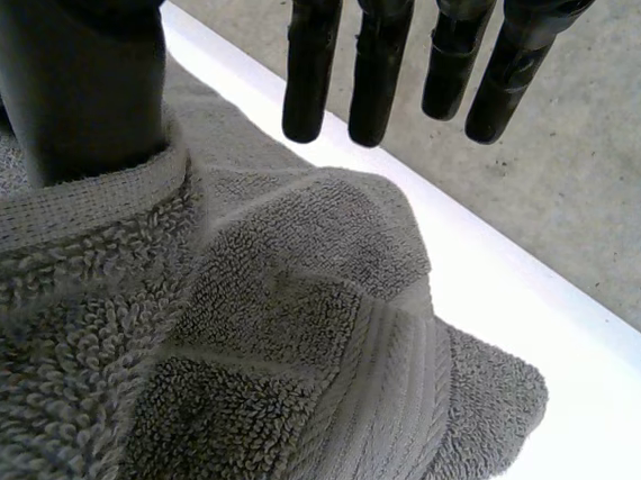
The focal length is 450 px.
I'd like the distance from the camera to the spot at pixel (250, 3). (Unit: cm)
Around 72.2 cm

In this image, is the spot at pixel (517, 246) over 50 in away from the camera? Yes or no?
No

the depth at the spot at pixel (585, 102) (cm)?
Around 54.3 cm

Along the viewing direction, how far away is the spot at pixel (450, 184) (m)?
Around 0.636 m

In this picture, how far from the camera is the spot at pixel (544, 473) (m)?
Around 0.310 m

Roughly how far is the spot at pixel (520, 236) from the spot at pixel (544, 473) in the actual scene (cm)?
Around 36.1 cm

